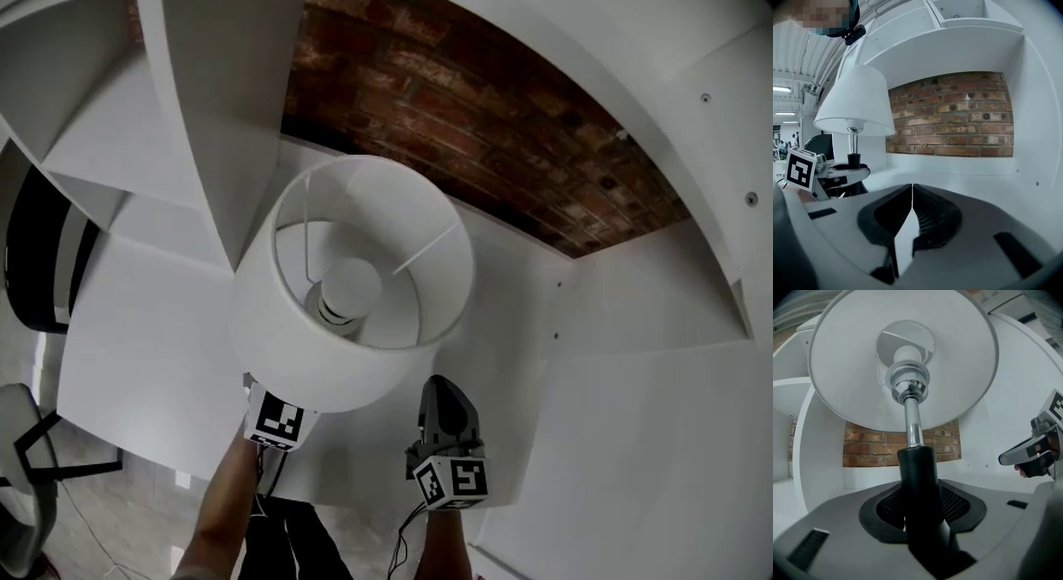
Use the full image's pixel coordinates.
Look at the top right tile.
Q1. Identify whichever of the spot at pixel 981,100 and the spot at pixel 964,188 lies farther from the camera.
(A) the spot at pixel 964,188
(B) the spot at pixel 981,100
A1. B

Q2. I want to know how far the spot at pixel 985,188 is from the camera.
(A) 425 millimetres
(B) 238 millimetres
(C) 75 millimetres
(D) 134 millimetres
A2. B

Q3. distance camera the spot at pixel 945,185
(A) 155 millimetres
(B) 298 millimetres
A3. B

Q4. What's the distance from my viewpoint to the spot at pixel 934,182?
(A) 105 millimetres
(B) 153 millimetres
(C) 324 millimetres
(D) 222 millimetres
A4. C

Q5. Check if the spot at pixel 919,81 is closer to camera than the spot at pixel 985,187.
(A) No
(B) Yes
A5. A

